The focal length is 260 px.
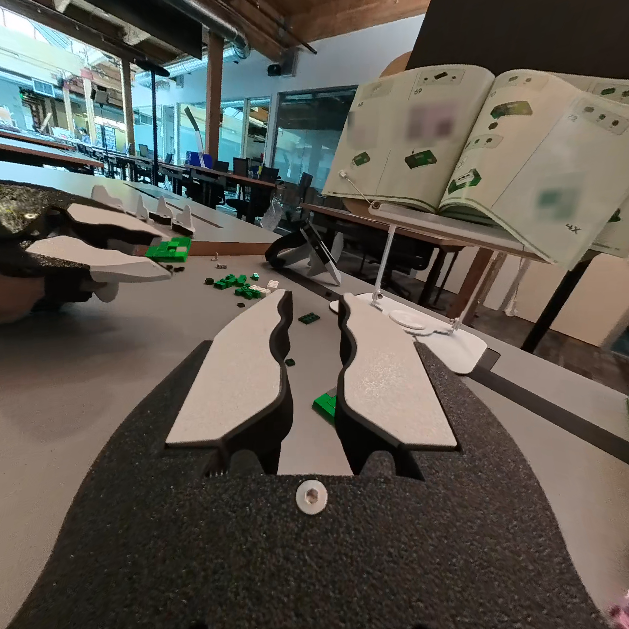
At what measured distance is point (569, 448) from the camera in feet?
0.81

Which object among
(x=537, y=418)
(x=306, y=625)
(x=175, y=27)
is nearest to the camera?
(x=306, y=625)

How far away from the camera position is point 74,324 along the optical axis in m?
0.26

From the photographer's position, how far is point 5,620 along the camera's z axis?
0.323 feet

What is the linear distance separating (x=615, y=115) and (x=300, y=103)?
5969 mm

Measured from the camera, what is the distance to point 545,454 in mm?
233

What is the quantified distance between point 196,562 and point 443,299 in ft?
11.43

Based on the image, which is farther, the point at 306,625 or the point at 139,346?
the point at 139,346

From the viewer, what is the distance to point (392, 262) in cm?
248.2

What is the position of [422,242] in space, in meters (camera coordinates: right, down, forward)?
(0.677, -0.450, 1.648)

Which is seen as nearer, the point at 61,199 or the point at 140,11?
the point at 61,199

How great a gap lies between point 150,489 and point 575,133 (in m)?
0.45

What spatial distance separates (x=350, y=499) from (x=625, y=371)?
11.572 feet

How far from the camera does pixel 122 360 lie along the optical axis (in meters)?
0.23

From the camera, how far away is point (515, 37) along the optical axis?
0.32 metres

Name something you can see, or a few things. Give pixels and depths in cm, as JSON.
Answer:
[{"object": "white stand", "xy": [443, 337], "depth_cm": 41.3}, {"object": "dark green plate", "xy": [309, 318], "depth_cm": 37.4}, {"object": "open instruction book", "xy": [477, 142], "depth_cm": 30.6}, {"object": "flat green lego plate", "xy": [325, 405], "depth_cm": 22.3}]

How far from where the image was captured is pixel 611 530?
0.592 ft

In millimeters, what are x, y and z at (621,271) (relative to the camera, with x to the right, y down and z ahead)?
(2948, -414, 2534)
